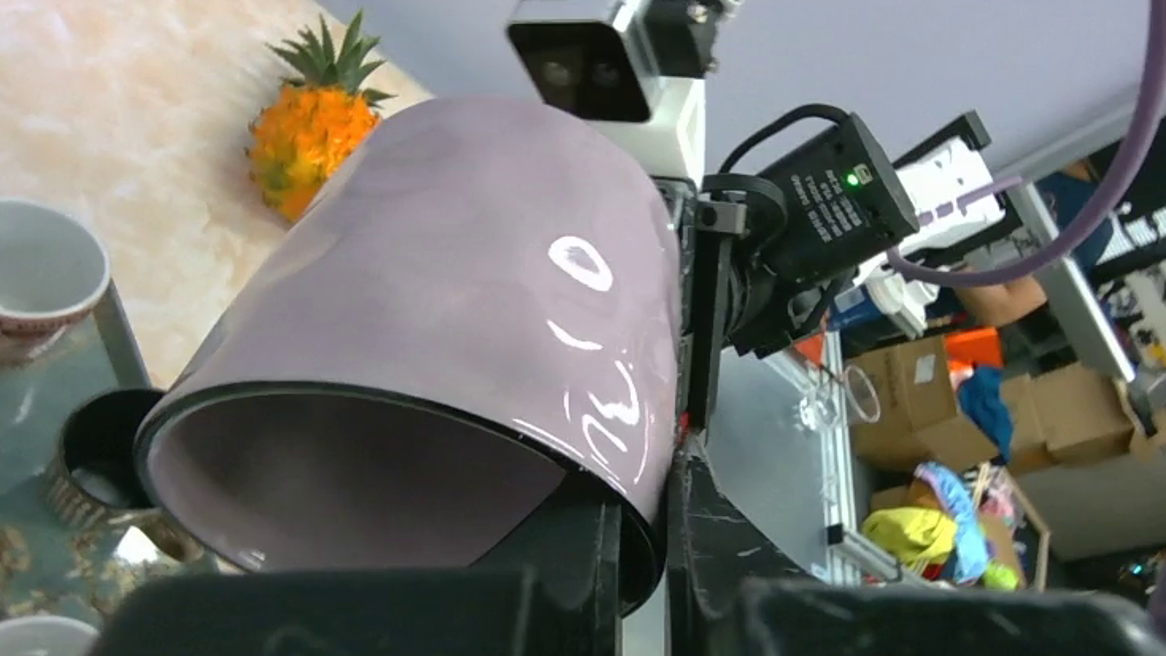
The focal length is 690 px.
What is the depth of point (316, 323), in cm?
9.4
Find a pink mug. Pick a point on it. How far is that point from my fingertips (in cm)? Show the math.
Where the fingertips would meet: pixel (641, 450), depth ~ 14.9 cm
Pink mug: pixel (34, 272), depth ~ 35.5 cm
Forward = object depth - fingertip depth = 35.5 - 14.9 = 20.6 cm
Right of the fingertips ~ -31.8 cm
Down from the fingertips ~ -6.5 cm
Straight-line distance = sqrt(forward**2 + right**2 + down**2) = sqrt(20.6**2 + (-31.8)**2 + (-6.5)**2) = 38.4 cm
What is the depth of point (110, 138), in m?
0.478
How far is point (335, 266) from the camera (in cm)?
10.2
